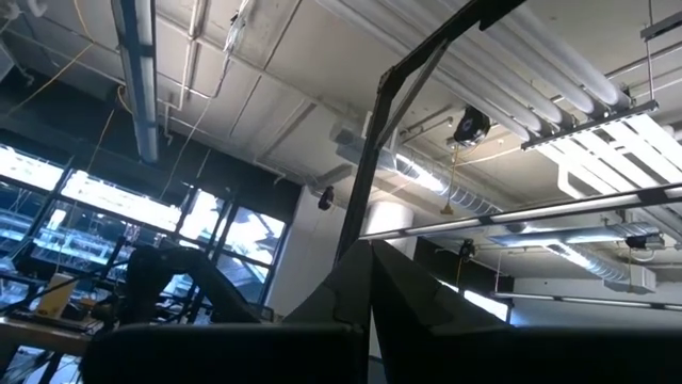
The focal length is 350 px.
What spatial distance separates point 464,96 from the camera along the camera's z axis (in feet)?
7.141

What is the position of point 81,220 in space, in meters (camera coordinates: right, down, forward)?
(-2.967, 0.283, 3.871)

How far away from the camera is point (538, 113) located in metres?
2.226

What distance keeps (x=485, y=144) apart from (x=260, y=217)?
9.812 ft

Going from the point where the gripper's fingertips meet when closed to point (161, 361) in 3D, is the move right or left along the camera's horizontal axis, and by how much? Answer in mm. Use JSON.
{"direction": "left", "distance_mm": 28}

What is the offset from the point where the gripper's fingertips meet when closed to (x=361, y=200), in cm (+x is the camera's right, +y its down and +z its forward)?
(3.6, -0.8, 74.1)

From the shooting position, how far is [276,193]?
193.11 inches

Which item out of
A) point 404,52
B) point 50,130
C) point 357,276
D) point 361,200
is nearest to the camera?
point 357,276

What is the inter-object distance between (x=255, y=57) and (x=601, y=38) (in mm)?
2561

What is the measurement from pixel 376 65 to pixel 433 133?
98.1 cm

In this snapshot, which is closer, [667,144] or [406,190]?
[667,144]

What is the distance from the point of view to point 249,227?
4.646m

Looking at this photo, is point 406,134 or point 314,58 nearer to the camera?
point 314,58

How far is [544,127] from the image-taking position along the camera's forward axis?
2.346 metres

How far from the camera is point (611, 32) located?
6.224ft

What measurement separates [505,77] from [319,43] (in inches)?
56.65

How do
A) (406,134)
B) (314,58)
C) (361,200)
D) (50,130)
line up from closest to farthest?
(361,200) → (314,58) → (406,134) → (50,130)

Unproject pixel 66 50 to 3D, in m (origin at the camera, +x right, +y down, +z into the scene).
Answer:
(-2.938, -1.535, 3.624)

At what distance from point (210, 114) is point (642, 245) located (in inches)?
186.21

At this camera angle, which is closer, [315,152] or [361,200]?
[361,200]

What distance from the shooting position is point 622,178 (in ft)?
8.420

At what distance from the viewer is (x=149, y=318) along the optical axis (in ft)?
2.081

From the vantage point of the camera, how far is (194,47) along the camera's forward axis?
10.378 ft

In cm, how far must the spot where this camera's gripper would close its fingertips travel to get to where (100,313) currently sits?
197.5

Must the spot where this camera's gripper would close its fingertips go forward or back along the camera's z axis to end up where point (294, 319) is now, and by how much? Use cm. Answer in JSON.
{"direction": "back", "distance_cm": 5.2}

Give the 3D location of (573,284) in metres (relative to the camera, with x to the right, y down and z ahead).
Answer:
(3.306, 1.274, 4.898)

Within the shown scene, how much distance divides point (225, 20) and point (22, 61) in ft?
9.776
